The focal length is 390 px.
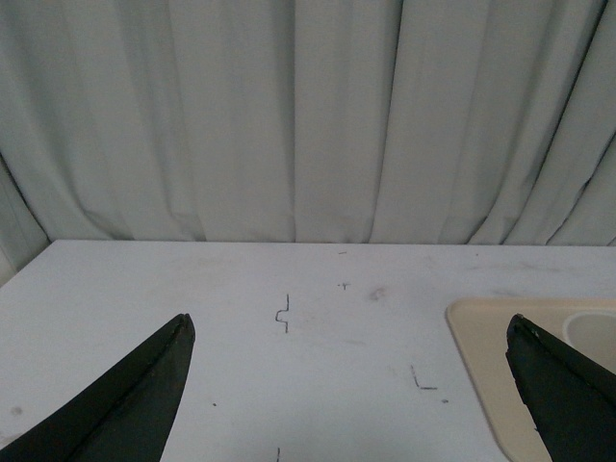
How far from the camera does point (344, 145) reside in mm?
500

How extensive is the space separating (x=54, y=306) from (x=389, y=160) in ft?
1.566

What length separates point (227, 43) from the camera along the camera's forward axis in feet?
1.431

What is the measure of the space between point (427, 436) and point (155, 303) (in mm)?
356

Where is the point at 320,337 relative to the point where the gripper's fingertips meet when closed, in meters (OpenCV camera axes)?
(0.005, 0.096, 0.348)

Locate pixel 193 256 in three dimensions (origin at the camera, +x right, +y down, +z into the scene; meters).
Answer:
(-0.176, 0.031, 0.593)

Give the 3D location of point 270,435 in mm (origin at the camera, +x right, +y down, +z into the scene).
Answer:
(-33, 179, 344)

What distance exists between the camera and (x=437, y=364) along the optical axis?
1.359 ft

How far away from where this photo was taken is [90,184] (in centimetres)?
55.7

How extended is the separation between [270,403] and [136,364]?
1.065 ft

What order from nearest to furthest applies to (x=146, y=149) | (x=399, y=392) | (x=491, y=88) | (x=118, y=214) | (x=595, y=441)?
(x=595, y=441)
(x=399, y=392)
(x=491, y=88)
(x=146, y=149)
(x=118, y=214)

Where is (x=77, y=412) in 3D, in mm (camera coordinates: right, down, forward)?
(-40, 30, 66)

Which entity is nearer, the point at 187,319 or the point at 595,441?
the point at 595,441

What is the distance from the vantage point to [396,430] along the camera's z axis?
350 mm

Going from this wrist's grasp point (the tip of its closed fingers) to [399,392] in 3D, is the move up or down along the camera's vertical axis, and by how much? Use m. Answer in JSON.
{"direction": "down", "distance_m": 0.135}

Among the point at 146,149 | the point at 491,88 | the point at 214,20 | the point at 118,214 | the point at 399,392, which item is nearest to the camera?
the point at 399,392

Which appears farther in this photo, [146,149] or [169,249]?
[169,249]

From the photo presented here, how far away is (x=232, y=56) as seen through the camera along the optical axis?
44.3 cm

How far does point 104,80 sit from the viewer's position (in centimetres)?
45.8

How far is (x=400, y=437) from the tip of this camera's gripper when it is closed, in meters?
0.299

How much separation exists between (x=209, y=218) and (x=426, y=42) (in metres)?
0.371

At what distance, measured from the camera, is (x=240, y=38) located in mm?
434

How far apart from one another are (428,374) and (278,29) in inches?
16.30

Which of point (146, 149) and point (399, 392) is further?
point (146, 149)

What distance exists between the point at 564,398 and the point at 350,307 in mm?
418

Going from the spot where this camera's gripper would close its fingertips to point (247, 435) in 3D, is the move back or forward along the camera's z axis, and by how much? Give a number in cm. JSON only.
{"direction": "forward", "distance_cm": 24.2}

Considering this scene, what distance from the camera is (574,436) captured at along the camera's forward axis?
0.256 feet
